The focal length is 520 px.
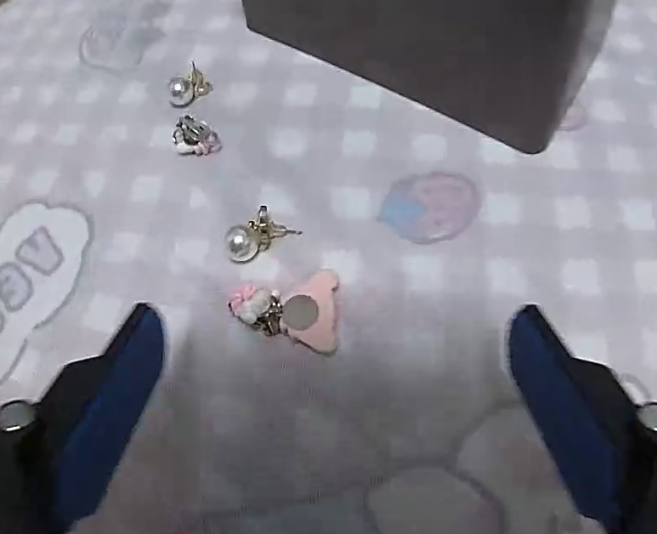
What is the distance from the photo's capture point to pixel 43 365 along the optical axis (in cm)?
14.8

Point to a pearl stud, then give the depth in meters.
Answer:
(181,86), 0.200 meters

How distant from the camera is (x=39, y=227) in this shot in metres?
0.17

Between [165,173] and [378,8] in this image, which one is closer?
[378,8]

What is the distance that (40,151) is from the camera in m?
0.19

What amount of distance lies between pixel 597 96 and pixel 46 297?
21.8 centimetres

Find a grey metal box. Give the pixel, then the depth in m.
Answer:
[421, 20], 0.153 m

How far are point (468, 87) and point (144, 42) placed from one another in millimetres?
153

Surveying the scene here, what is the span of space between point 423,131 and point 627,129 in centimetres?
8.1

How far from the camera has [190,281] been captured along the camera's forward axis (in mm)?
159

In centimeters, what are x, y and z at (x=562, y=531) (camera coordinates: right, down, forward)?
(5.9, 7.1, 11.4)

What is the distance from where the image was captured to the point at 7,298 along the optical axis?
0.524 feet

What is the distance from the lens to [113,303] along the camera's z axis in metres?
0.16

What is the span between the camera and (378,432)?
0.437 ft

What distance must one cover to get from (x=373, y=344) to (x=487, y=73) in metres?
0.09

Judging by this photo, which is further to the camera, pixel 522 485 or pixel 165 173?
pixel 165 173

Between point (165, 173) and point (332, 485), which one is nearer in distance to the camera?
point (332, 485)

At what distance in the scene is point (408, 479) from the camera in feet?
0.41

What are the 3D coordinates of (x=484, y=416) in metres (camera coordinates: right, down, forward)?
(0.041, 0.041, 0.132)
